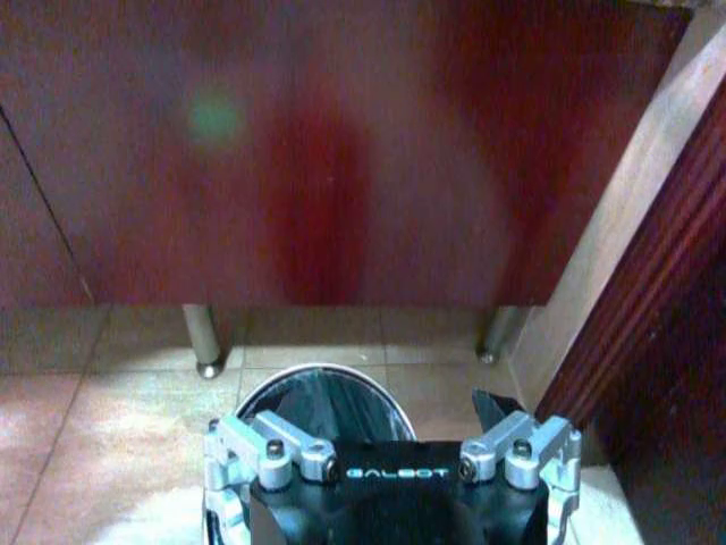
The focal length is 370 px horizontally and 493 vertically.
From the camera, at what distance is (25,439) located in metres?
0.605

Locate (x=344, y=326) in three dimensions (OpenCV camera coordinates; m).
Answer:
(-0.045, 0.074, 0.805)

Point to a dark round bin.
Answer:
(329, 390)

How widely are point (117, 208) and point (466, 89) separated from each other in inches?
17.67

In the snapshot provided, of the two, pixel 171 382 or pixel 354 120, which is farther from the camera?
pixel 171 382

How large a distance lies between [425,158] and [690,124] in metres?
0.305

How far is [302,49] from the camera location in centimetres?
39.3

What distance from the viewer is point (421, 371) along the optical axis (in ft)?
2.501

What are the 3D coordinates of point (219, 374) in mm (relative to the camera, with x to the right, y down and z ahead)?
(-281, 135, 712)

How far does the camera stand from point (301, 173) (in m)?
0.469

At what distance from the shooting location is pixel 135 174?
44.6 centimetres

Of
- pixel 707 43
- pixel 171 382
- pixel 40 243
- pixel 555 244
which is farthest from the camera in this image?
pixel 171 382

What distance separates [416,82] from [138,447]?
614mm

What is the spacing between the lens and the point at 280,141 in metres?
0.445

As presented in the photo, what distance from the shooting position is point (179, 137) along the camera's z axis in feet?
1.409

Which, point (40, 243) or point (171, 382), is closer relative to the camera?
point (40, 243)

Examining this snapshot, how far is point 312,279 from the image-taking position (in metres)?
0.565

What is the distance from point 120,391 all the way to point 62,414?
0.088 meters
